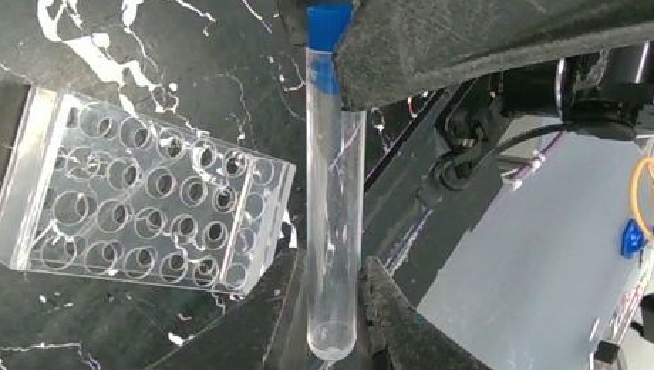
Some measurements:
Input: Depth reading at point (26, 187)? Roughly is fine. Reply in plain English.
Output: Its depth is about 10 inches.
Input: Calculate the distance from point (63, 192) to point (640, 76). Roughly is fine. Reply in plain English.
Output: Roughly 15 inches in a straight line.
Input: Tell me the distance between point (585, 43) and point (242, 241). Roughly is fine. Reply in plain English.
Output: Roughly 11 inches.
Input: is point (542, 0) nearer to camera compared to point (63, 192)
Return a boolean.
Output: true
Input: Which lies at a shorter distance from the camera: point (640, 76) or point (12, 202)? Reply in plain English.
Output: Point (12, 202).
